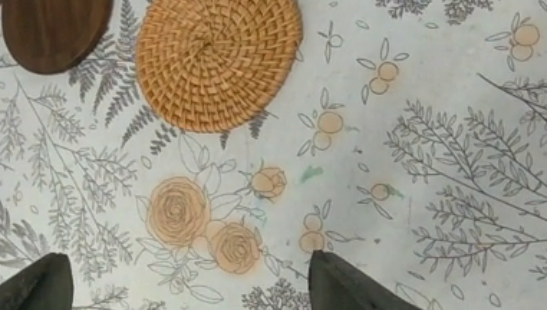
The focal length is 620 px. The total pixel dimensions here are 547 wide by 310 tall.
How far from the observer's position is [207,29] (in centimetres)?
34.6

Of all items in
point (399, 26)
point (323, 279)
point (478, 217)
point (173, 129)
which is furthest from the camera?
point (173, 129)

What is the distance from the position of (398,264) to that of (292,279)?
5.3cm

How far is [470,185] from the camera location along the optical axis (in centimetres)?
29.4

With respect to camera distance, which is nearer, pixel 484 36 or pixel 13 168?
pixel 484 36

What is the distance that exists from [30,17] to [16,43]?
0.065 feet

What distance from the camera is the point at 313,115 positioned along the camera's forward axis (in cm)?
32.4

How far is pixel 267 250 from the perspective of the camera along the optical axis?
1.065 ft

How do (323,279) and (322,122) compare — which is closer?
(323,279)

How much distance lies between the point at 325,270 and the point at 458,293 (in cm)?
17.6

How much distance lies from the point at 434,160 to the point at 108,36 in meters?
0.207

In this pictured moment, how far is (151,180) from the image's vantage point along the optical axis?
0.355 metres

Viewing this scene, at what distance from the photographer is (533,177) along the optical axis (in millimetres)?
285

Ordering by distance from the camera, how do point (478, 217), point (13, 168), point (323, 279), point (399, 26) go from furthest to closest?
point (13, 168), point (399, 26), point (478, 217), point (323, 279)

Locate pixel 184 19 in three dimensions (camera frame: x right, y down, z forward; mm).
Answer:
(-51, -76, 352)

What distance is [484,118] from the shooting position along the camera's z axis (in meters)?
0.295

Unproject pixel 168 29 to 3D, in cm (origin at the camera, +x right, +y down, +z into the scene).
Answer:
(-6.1, -7.2, 35.6)

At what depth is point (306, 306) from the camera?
0.313 m

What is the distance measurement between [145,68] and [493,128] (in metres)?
0.188

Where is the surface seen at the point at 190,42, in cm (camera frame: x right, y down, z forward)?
(-4.8, -6.3, 35.0)

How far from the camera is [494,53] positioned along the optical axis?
298 mm

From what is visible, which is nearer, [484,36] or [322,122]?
[484,36]

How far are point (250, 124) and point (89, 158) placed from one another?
108mm
